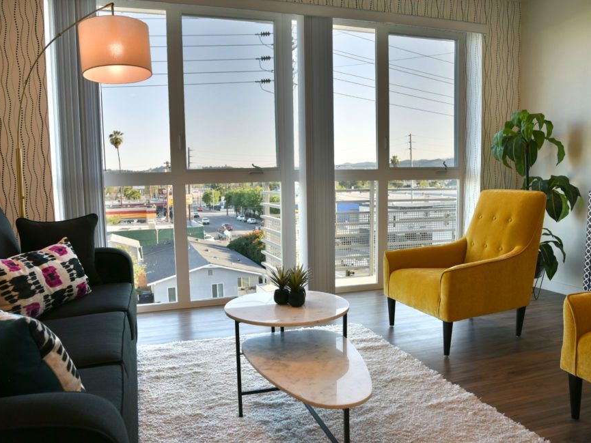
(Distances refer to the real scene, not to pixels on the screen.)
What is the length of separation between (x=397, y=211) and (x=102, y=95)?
113 inches

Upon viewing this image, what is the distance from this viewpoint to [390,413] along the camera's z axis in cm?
208

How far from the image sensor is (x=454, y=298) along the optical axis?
273 cm

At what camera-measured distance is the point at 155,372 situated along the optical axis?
2550 mm

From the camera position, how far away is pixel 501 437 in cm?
190

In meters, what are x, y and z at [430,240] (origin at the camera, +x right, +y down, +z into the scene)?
(1.39, 0.20, 4.68)

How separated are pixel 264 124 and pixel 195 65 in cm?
76

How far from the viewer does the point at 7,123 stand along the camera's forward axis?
327 centimetres

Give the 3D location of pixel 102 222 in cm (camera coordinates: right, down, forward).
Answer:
(-151, 1, 352)

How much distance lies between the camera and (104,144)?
3661 mm

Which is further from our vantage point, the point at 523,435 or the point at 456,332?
the point at 456,332

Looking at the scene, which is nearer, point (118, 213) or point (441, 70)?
point (118, 213)

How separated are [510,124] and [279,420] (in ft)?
11.2

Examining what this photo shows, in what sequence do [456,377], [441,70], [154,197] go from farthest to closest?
[441,70], [154,197], [456,377]

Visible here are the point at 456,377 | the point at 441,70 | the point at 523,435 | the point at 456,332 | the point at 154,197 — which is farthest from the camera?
the point at 441,70

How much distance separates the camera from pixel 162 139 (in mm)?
3780

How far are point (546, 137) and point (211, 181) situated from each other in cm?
304

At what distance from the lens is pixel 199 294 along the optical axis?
3966 millimetres

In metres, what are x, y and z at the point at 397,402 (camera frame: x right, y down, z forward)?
(0.49, 0.87, 2.18)

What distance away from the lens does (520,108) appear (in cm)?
477

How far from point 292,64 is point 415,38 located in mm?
1357

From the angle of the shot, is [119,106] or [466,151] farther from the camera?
[466,151]

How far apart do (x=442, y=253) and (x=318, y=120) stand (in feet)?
5.16
